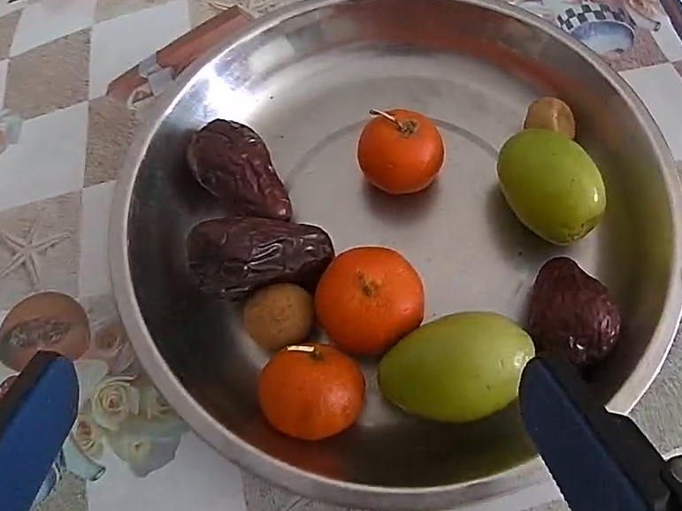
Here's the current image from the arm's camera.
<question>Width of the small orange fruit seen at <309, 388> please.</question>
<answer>Looks like 4 cm.</answer>
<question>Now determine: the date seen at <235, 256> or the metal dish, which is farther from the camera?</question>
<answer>The metal dish is farther.</answer>
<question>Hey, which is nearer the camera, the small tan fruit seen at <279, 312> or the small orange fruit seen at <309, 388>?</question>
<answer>The small orange fruit, I think.</answer>
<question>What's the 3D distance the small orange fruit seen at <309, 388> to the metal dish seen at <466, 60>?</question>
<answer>Roughly 18 cm.</answer>
